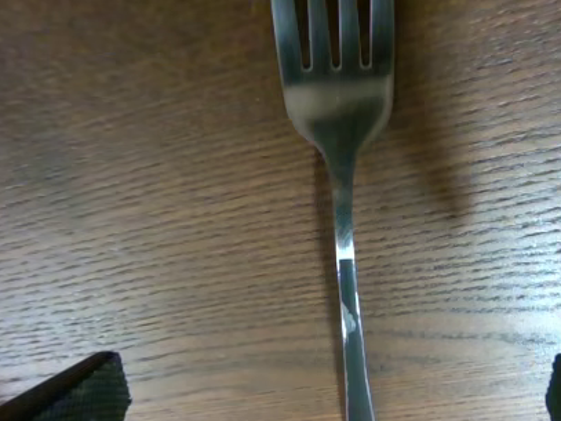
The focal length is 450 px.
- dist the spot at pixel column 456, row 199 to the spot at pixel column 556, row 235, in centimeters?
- 2.9 centimeters
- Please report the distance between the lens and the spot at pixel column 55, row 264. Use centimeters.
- 13.8 centimeters
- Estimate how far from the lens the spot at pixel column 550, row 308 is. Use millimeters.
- 120 millimeters
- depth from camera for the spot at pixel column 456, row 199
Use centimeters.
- 10.8 centimeters
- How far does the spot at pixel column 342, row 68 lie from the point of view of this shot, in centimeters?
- 9.7 centimeters
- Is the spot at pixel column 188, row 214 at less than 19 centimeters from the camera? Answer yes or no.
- yes
